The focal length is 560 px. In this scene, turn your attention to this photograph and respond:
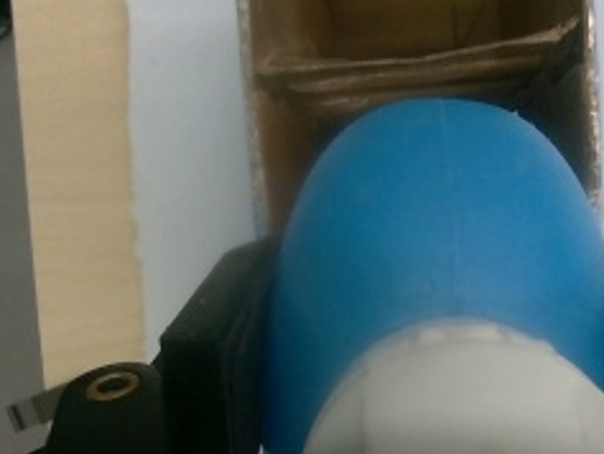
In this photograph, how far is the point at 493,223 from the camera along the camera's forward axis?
0.245ft

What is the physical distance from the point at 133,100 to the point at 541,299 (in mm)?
346

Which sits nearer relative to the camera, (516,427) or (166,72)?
(516,427)

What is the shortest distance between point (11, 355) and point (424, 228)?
4.081ft

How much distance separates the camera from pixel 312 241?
83 millimetres

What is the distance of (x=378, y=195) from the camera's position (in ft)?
0.266

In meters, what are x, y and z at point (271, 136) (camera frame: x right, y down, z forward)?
(-0.009, -0.030, 0.185)

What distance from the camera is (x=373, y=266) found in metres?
0.075

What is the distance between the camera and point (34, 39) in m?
0.401

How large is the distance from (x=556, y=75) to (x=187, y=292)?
0.865ft

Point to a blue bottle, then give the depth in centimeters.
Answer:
(442, 279), 7.0 centimeters

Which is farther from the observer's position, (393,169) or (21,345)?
(21,345)

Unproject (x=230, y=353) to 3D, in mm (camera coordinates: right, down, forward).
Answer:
(-9, 16, 74)

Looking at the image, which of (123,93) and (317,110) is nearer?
(317,110)

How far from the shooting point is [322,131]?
0.246 meters

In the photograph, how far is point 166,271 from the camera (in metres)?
0.369

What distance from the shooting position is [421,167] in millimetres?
82

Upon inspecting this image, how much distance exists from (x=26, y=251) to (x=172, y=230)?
887 millimetres
